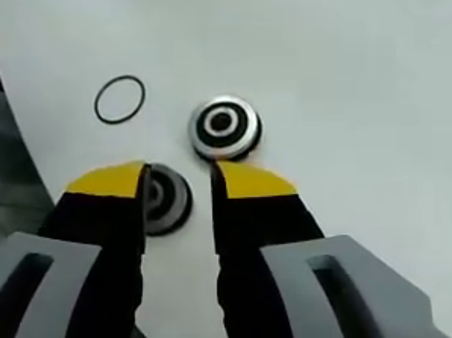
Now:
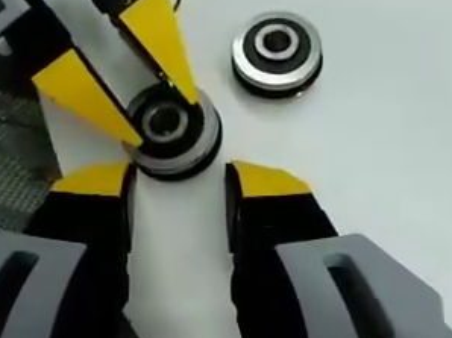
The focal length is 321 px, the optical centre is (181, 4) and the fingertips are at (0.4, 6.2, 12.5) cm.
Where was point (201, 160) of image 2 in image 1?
[177, 220]
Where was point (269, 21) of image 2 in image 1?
[213, 106]
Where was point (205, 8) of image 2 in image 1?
[164, 96]
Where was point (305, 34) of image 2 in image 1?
[243, 110]
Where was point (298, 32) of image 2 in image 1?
[237, 111]
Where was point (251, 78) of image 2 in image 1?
[206, 153]
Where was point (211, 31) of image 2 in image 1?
[171, 115]
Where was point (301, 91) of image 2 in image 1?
[248, 153]
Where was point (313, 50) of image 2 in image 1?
[251, 122]
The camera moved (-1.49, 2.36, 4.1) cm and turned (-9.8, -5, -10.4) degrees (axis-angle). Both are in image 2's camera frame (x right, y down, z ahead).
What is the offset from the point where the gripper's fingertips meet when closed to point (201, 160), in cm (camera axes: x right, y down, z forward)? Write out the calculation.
Same point in image 1: (177, 220)
Lens distortion: too large to triangulate
Depth ~ 11.7 cm
Right of the camera ~ 0.8 cm
Down from the camera ~ 6.2 cm
Offset = (right, down, depth) - fingertips = (0.8, 6.2, 11.7) - (0.4, 6.2, 12.5) = (0.4, 0.0, -0.8) cm
Would closing now pinch that exact spot? yes
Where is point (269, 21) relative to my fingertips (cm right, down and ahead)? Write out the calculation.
Same point in image 1: (213, 106)
Lens distortion: small
Without the rotation = (213, 106) rotated by (9.8, 5, 10.4) degrees = (226, 55)
Parallax in x = 226 - 269 = -43 px
Pixels from centre = 226 - 181 = 45 px
Depth = (focal length * move right - pixels from centre * move ahead) / parallax = (321 * (-1.49) - 45 * 4.1) / (-43) = (-478.29 - 184.5) / (-43) = -662.79 / (-43) = 15.4 cm
Right of the camera = (x - centre x) * depth / focal length = (269 - 181) * 15.4 / 321 = 4.2 cm
Down from the camera = (y - centre y) * depth / focal length = (21 - 4) * 15.4 / 321 = 0.8 cm
Offset = (right, down, depth) - fingertips = (4.2, 0.8, 15.4) - (0.4, 6.2, 12.5) = (3.8, -5.4, 2.9) cm
Would closing now pinch that exact spot? no
